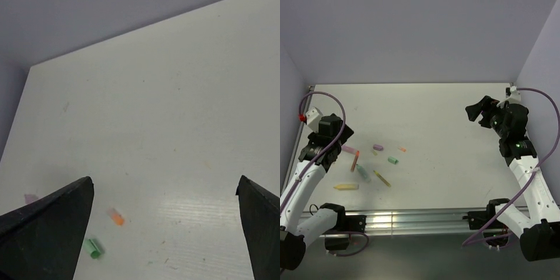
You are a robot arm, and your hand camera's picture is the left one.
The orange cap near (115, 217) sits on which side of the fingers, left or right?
left
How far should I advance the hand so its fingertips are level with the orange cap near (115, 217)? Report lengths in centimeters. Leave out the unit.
14.6
